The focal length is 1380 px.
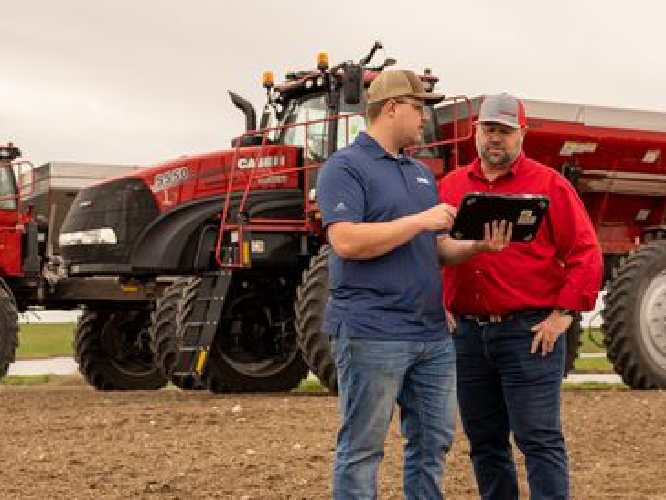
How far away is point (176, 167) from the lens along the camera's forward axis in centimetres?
1447

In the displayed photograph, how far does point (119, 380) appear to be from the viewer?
18846 millimetres

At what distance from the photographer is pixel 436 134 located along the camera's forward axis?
47.0 feet

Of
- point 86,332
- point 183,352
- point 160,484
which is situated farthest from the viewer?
point 86,332

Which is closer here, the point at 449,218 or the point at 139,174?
the point at 449,218

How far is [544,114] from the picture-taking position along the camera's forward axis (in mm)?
14567

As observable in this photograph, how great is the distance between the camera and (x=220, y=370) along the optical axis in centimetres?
1447

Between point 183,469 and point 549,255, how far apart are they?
3920 millimetres

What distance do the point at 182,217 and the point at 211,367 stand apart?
5.26 ft

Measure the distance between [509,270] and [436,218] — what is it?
73 centimetres

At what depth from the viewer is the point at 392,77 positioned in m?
5.49

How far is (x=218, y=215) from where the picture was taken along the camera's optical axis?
14.3 m

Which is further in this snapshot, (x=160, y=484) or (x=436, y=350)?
(x=160, y=484)

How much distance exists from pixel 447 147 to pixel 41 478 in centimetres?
667

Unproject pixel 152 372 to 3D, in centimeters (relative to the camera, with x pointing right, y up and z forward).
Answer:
(-249, -169, 1895)

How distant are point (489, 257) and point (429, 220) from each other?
737 mm

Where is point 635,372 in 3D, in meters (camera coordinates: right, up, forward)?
(3.22, -1.31, 14.72)

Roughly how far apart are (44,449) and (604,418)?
468 centimetres

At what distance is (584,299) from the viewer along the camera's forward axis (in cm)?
591

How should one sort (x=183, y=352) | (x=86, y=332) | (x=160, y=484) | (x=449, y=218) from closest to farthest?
(x=449, y=218) < (x=160, y=484) < (x=183, y=352) < (x=86, y=332)

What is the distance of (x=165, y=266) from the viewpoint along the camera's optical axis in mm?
14087

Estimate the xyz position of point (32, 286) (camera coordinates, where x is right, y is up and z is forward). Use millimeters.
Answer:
(-4026, -489, 18348)

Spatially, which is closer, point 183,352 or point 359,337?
point 359,337
